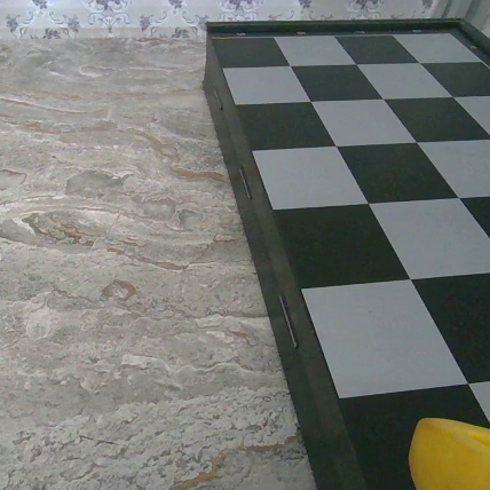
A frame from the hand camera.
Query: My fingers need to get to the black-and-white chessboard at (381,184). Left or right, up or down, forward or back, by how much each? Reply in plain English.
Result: To get to the black-and-white chessboard at (381,184): 3.2 inches to the right, 1.0 inches up and 4.6 inches forward.
